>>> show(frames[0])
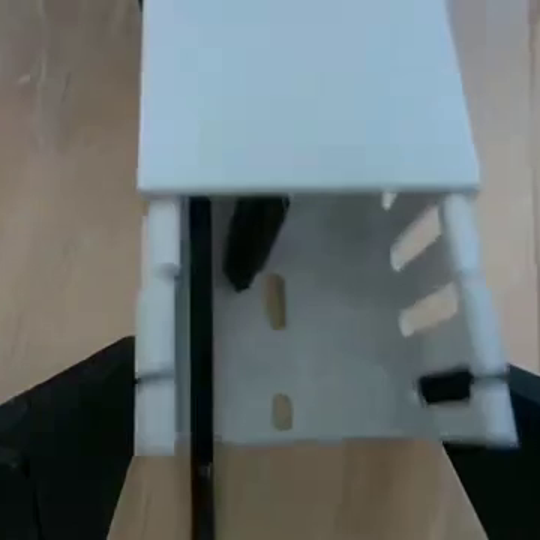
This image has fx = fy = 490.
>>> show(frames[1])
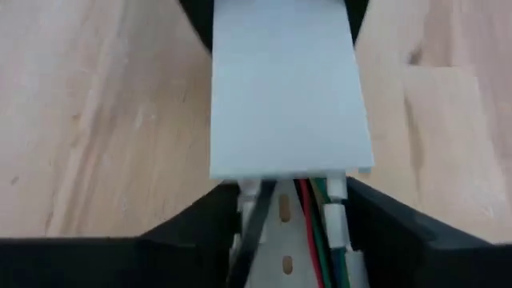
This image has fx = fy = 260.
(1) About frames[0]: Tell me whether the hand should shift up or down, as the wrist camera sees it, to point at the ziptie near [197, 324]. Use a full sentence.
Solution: In the camera picture, the jaws need to travel toward the ziptie near [197, 324] by going up.
